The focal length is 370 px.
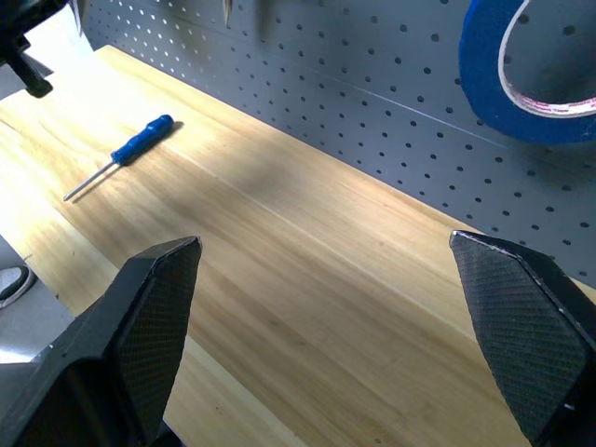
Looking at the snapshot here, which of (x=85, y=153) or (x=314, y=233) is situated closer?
(x=314, y=233)

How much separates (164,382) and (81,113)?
1.767ft

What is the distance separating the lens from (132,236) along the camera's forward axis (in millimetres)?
369

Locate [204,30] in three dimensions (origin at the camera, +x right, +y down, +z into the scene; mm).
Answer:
(-104, -228, 430)

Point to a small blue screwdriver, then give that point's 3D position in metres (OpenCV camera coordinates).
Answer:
(141, 139), at (-0.181, -0.100, 0.438)

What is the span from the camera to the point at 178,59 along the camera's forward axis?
1.688 ft

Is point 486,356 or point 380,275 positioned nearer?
point 486,356

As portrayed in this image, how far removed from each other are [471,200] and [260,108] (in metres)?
0.266

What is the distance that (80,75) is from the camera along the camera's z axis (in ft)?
1.843

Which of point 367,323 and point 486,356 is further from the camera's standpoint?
point 367,323

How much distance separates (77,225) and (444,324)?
37.0 cm

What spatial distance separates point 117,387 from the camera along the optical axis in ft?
0.198

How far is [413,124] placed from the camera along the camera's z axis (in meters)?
0.328

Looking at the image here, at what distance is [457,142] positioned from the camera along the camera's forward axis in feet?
1.017

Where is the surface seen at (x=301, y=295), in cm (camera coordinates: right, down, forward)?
(0.8, 6.4, 31.7)

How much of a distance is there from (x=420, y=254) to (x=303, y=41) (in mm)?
226

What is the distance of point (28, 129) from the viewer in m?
0.493

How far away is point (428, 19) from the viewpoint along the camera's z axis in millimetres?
251
